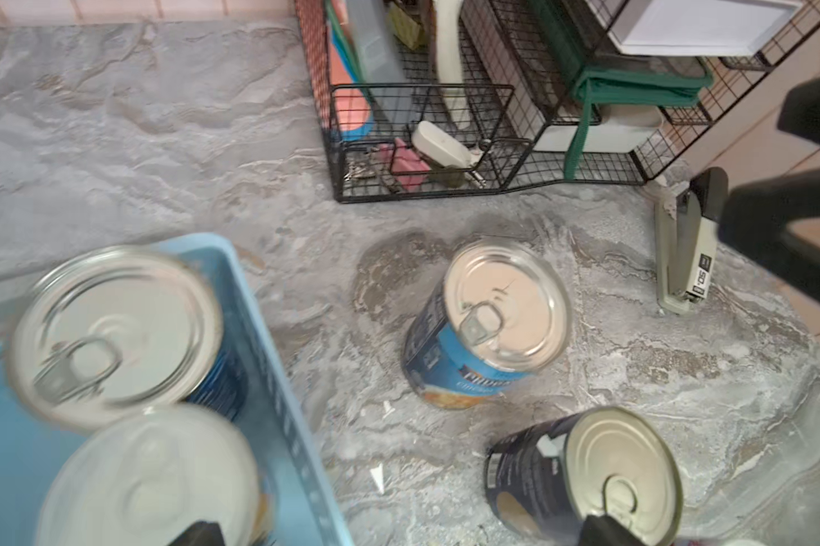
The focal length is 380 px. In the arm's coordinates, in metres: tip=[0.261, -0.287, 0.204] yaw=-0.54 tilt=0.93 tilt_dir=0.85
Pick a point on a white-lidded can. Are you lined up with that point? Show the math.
White-lidded can: pixel (116, 338)
Where the gripper would land if lowered straight down: (339, 513)
Offset right in the image ≈ -0.114 m
Offset up in the image ≈ 0.069 m
Image right, in the arm's axes = (cos(yaw), sin(yaw)) = (cos(-0.54), sin(-0.54)) = (0.858, -0.514)
Image up, in the arm's axes = (-sin(yaw), cos(yaw)) = (0.514, 0.858)
Move = offset right × image right + offset up × image up = -0.114 × (0.858, -0.514) + 0.069 × (0.514, 0.858) = (-0.062, 0.118) m
Goal = tip + move = (0.261, -0.287) + (-0.062, 0.118) = (0.199, -0.169) m
Length of the move = √((-0.062)² + 0.118²) = 0.133 m
Lined up (within 0.02 m)? 0.133 ≥ 0.02, so no
